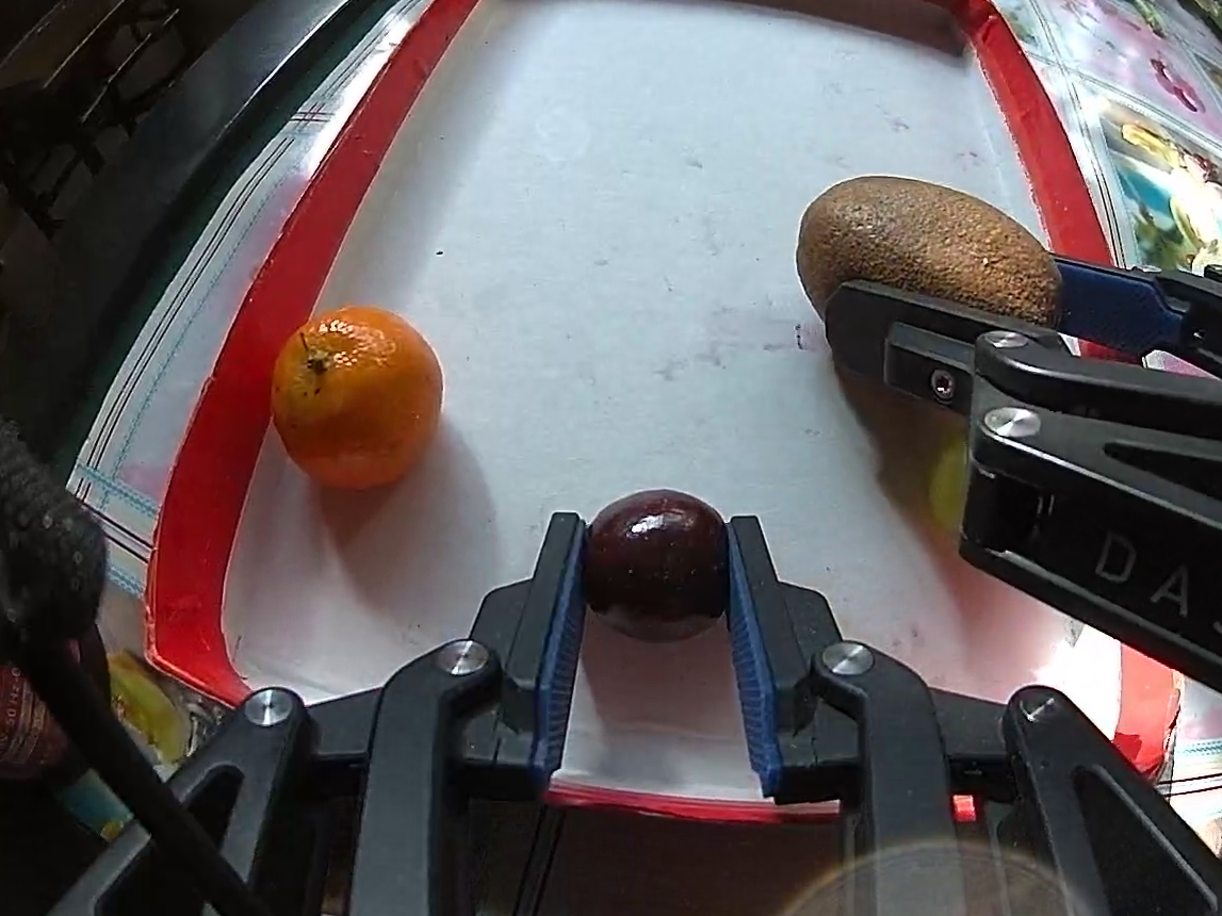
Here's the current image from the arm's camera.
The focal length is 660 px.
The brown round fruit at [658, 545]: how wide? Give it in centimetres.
My estimate is 2.5 cm.

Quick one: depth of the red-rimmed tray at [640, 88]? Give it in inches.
About 8.0 in from the camera.

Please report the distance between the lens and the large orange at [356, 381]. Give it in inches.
Estimated at 4.4 in.

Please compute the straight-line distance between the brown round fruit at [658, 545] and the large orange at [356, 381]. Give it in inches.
Approximately 2.4 in.

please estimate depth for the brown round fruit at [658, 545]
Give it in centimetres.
10.6 cm or so.

